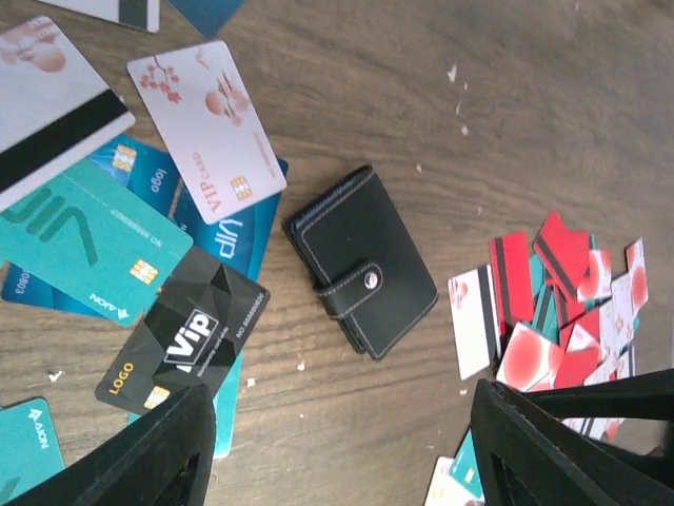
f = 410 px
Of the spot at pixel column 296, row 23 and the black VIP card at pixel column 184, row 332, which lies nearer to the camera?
the black VIP card at pixel column 184, row 332
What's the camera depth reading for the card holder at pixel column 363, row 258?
approximately 0.253 m
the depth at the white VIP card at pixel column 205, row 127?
approximately 0.216 m
